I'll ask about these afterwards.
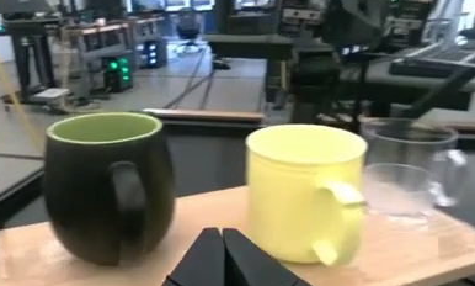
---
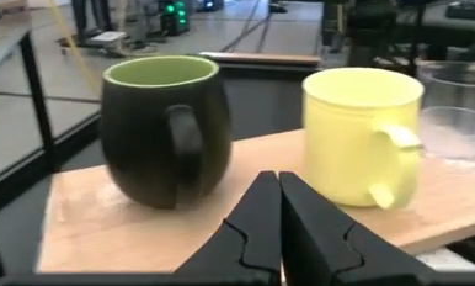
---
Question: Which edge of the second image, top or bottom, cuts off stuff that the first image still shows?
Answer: top

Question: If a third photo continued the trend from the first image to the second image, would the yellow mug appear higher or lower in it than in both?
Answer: higher

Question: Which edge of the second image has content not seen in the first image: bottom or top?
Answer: bottom

